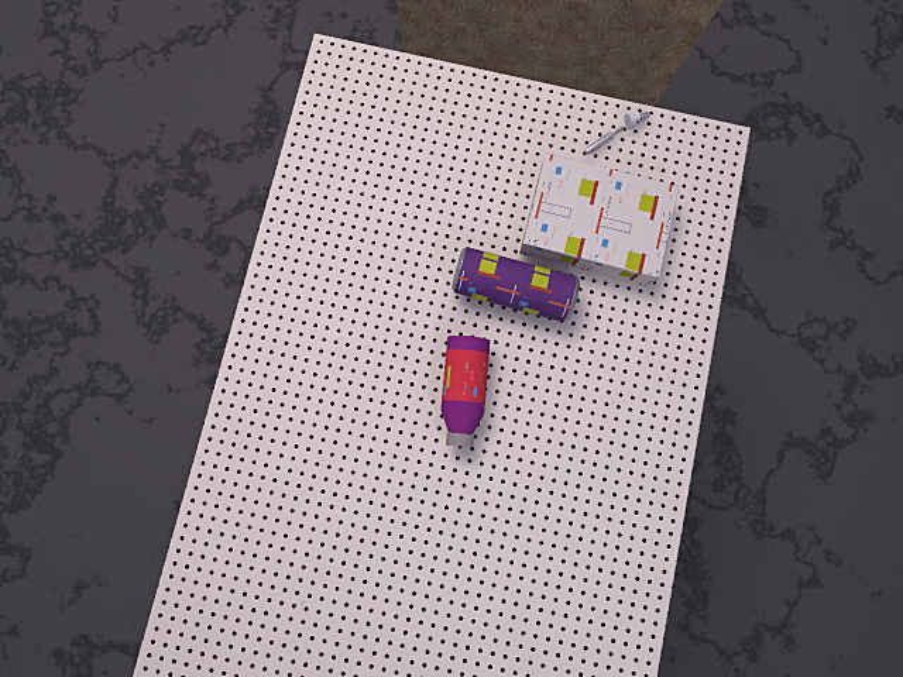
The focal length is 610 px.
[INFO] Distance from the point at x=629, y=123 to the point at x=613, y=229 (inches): 5.8 in
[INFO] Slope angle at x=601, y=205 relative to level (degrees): 0 deg
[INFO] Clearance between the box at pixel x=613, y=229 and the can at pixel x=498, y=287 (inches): 0.7 in
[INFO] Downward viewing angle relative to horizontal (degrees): 82 deg
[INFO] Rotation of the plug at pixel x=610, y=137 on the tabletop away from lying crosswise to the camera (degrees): 35 deg
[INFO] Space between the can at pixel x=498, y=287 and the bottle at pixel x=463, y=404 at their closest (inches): 1.6 in
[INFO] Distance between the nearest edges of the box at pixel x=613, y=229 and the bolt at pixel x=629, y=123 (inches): 2.8 in
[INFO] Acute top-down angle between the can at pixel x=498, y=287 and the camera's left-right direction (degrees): 15 deg
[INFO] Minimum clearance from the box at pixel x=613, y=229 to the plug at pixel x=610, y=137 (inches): 1.1 in
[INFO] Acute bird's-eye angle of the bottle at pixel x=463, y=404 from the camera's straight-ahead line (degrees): 2 deg
